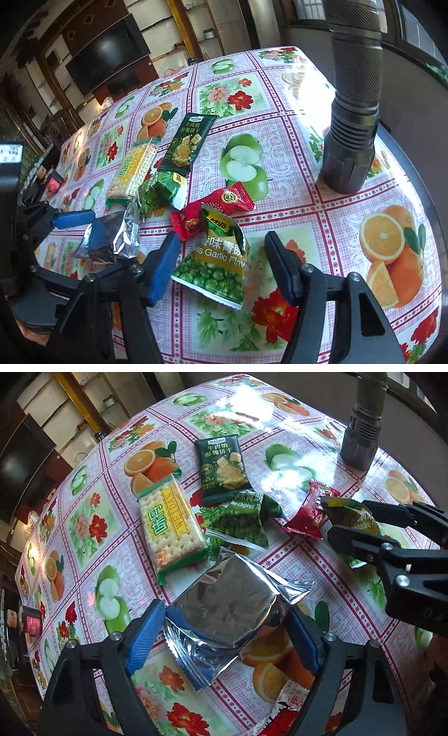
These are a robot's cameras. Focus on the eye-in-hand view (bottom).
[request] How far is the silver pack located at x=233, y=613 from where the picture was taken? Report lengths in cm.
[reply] Its depth is about 9.9 centimetres.
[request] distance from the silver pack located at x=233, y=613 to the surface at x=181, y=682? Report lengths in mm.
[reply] About 79 millimetres.
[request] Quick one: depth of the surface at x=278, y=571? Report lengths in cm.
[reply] It's about 12.8 centimetres away.
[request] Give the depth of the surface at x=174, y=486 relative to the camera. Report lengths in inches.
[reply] The camera is 5.9 inches from the surface at x=174, y=486.
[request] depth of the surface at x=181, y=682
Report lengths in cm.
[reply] Depth: 11.0 centimetres.
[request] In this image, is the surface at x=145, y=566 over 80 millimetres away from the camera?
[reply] yes
